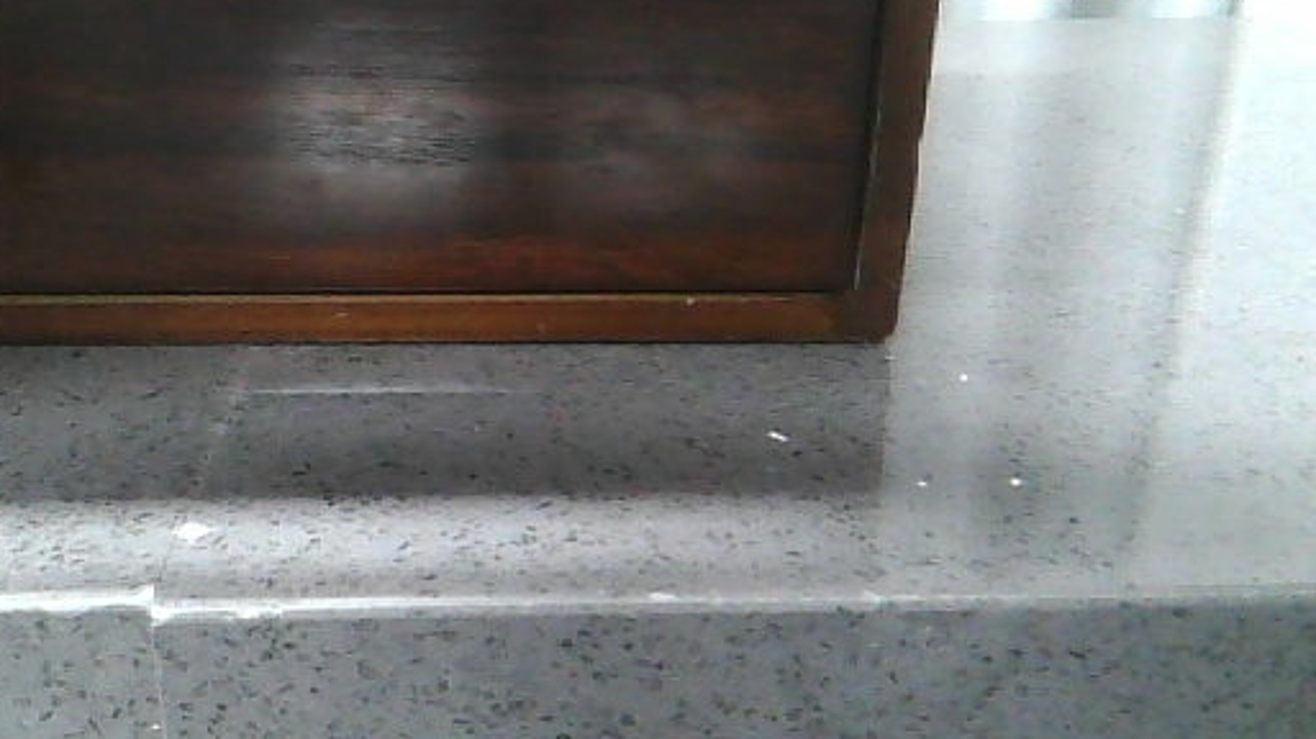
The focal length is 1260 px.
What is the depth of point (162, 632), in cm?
23.8
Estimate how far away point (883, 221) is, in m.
0.333
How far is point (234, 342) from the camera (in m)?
0.345
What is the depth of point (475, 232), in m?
0.337
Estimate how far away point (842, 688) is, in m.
0.244
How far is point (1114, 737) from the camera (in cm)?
24.8
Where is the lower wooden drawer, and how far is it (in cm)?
(514, 134), 32.7 cm
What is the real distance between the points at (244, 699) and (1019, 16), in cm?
75.6
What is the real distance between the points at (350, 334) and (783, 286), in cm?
11.8
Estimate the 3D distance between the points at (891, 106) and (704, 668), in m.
0.161
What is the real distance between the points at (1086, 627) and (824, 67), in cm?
15.2
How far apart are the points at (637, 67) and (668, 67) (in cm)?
0.8
